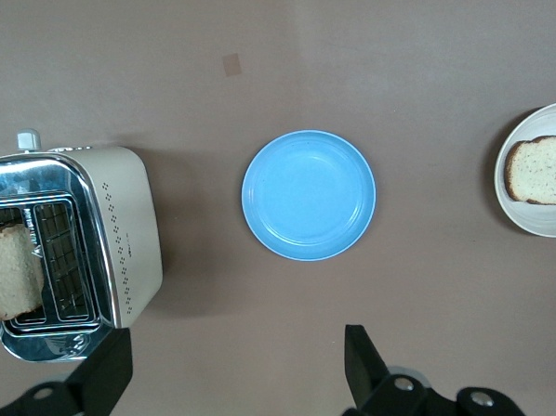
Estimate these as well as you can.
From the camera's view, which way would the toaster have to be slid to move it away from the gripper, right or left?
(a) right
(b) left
b
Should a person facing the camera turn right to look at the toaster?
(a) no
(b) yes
b
